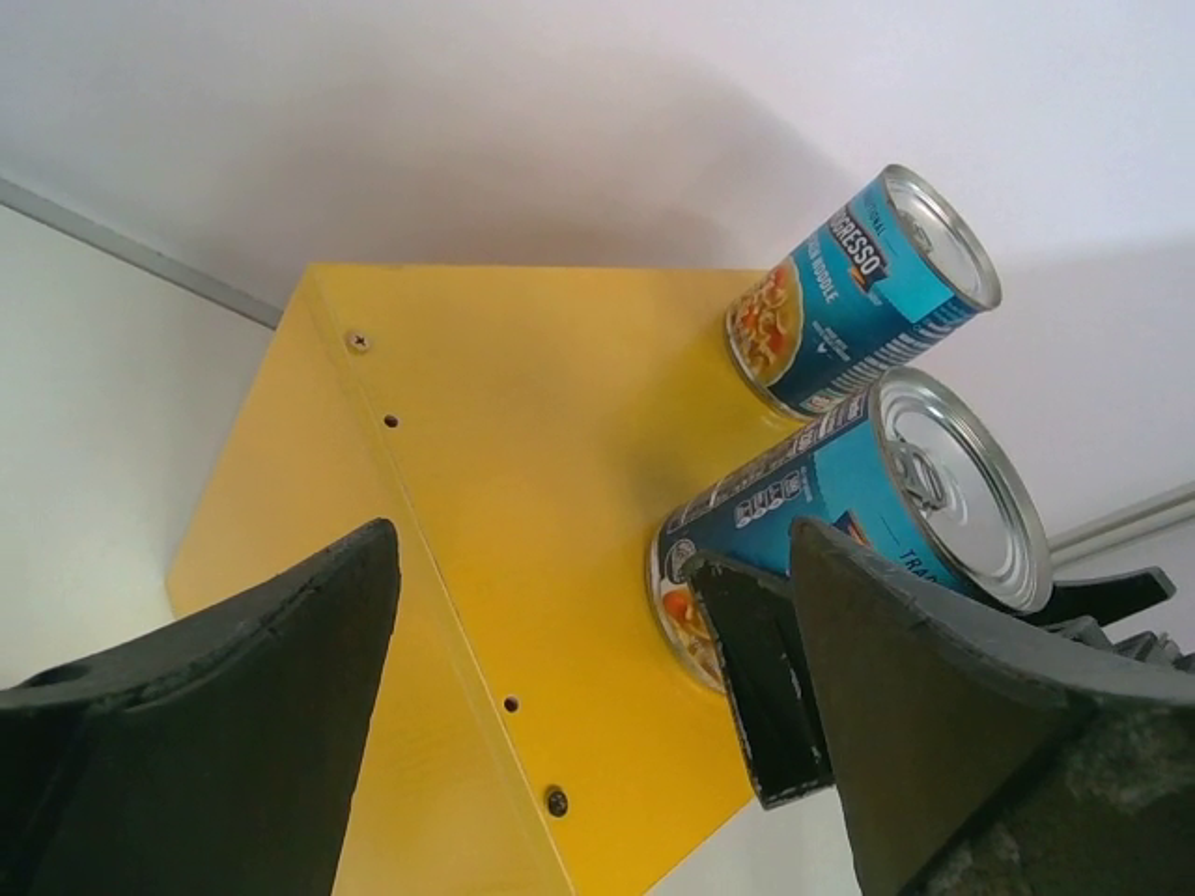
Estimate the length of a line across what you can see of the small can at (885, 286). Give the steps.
True size: about 13.3 cm
Edges: (763, 395), (960, 220)
Size in pixels = sqrt((960 - 763)^2 + (395 - 220)^2) = 264 px
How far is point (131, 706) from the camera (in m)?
0.07
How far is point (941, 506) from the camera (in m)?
0.22
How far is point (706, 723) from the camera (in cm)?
26.6
